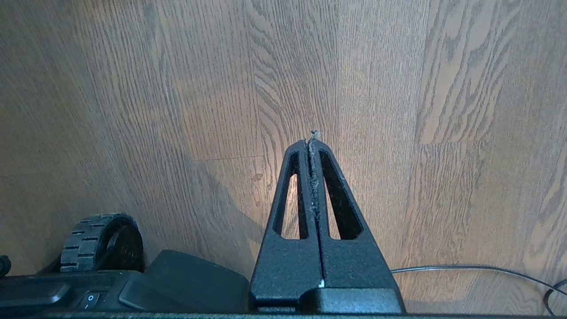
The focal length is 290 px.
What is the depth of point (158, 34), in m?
0.407
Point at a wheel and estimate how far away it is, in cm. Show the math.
Location: (103, 246)
Endpoints: (65, 243), (142, 242)
Span in the image = sqrt((142 - 65)^2 + (243 - 242)^2) = 77 px
Real span ≈ 12.2 cm
Distance = focal length * real span / span in the image = 290 * 12.2 / 77 = 45.9 cm
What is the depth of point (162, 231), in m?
0.551
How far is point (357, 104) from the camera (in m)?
0.441
